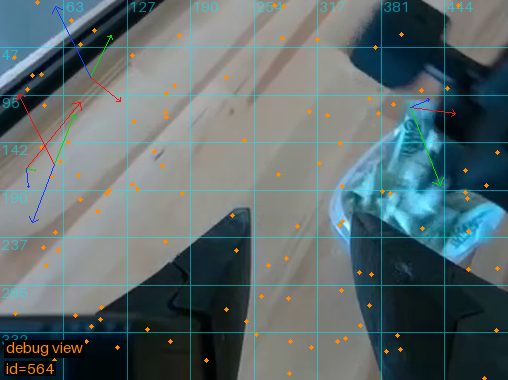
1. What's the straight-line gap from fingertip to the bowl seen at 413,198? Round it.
21 centimetres
